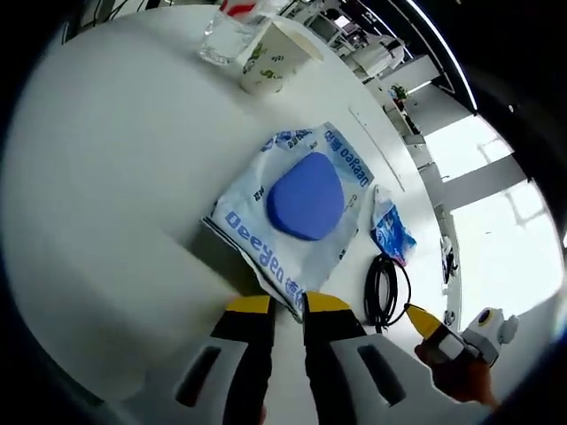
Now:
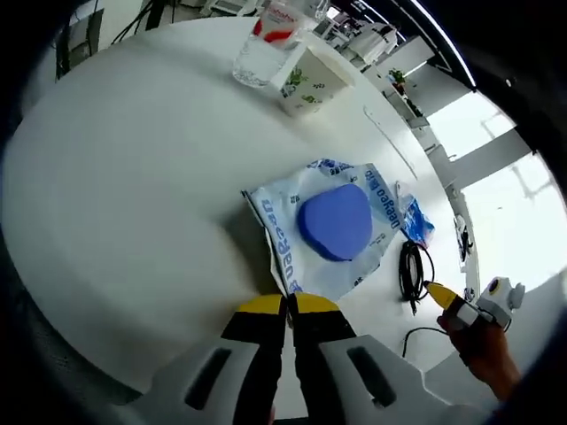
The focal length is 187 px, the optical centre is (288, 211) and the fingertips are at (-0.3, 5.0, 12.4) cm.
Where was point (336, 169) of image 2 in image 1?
[293, 140]
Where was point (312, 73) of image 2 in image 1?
[273, 47]
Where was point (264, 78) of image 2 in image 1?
[226, 54]
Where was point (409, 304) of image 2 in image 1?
[374, 329]
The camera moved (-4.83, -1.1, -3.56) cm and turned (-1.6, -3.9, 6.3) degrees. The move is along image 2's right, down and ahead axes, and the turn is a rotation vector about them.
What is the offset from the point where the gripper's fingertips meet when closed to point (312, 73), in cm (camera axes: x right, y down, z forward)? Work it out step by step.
In image 1: (273, 47)
Lens distortion: too large to triangulate
Depth ≈ 15.5 cm
Right of the camera ≈ 2.4 cm
Down from the camera ≈ -14.3 cm
From the fingertips = (right, down, depth) - fingertips = (2.4, -14.3, 15.5) - (-0.3, 5.0, 12.4) = (2.7, -19.3, 3.1) cm
Between the fingers? no
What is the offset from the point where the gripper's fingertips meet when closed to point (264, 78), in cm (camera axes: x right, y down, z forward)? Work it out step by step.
In image 1: (226, 54)
Lens distortion: too large to triangulate
Depth ≈ 18.3 cm
Right of the camera ≈ -3.0 cm
Down from the camera ≈ -16.1 cm
From the fingertips = (right, down, depth) - fingertips = (-3.0, -16.1, 18.3) - (-0.3, 5.0, 12.4) = (-2.7, -21.1, 5.9) cm
Between the fingers? no
